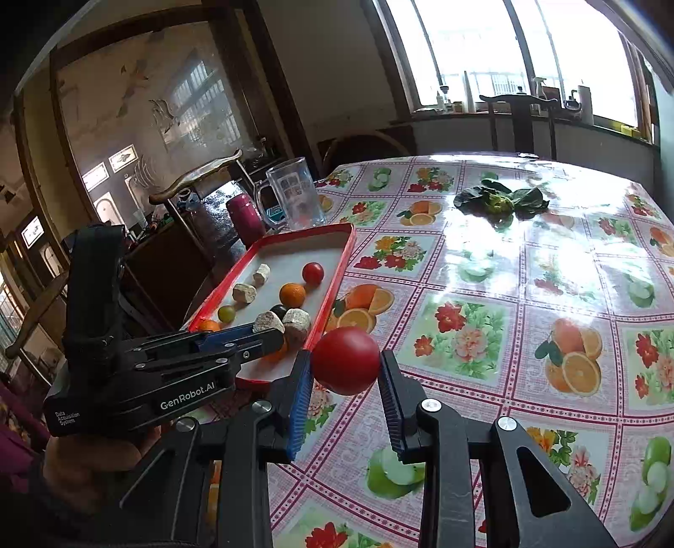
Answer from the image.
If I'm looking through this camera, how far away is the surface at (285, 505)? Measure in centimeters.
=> 15.1
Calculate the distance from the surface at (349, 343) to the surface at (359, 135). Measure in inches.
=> 75.5
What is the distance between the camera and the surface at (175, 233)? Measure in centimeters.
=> 104.6
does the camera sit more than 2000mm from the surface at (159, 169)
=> no
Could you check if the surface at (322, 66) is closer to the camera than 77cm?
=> no
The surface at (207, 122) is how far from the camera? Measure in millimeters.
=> 1256
